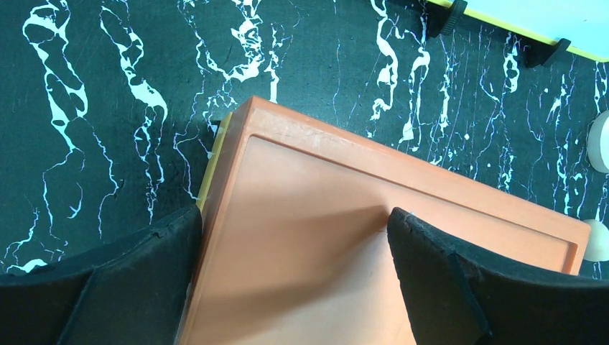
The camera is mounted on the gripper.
Left/right offset of the black foot clip seen at (544, 53) with respect to the end effector?
Answer: 27.9 cm right
What is the depth gap between the gripper fingertips and the black foot clip seen at (544, 53), along the approach direction only?
Answer: 24.5 cm
